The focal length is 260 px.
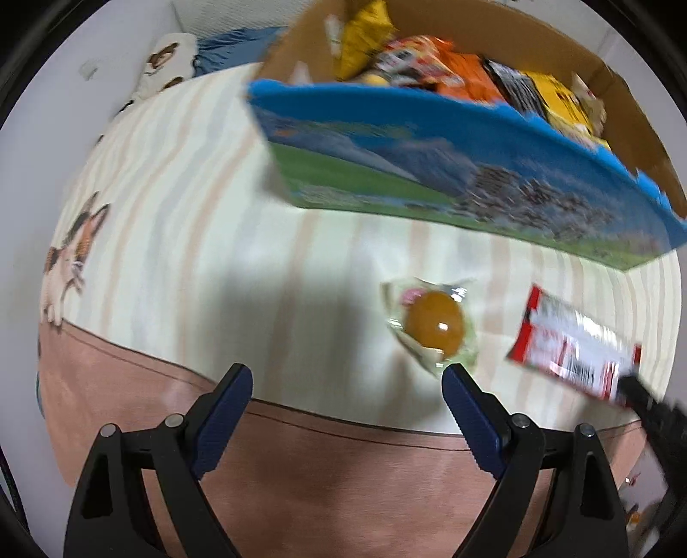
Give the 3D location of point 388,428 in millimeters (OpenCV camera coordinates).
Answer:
(28, 83, 146)

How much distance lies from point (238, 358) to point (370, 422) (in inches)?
3.64

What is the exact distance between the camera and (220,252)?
171 mm

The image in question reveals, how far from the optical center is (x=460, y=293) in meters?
0.153

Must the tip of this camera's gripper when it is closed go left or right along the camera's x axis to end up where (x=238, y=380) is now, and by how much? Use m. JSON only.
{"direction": "left", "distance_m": 0.040}

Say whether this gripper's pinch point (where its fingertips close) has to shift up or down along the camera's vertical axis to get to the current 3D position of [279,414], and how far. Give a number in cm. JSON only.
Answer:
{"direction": "down", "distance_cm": 4.2}

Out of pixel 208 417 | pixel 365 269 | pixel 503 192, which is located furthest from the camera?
pixel 365 269

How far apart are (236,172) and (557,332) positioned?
0.895 feet

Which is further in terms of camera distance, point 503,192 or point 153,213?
point 153,213

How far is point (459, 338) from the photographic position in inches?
5.74

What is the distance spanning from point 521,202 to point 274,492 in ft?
0.803

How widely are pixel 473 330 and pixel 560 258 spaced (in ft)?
0.324

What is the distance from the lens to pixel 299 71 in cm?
12.1

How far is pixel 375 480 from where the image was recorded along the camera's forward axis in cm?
14.0

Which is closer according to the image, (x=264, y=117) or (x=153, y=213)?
(x=264, y=117)

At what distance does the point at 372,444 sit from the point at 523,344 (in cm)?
11.8

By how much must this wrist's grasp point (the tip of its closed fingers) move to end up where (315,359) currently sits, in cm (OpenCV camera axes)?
(-1.6, 0.5, 2.5)

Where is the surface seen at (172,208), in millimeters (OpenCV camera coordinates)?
(-142, -71, 178)

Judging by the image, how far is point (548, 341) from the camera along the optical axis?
0.141m

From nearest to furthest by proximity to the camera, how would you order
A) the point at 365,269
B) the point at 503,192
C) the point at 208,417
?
the point at 208,417 → the point at 503,192 → the point at 365,269

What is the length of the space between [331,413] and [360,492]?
63mm

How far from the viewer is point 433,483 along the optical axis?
13.6cm

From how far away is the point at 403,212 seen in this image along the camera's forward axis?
0.527 ft

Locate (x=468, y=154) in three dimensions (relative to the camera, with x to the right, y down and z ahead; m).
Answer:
(0.057, -0.062, 0.097)

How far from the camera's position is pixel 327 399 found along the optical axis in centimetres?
15.1

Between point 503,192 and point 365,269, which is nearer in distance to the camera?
point 503,192

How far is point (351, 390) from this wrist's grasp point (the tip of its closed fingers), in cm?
3.1
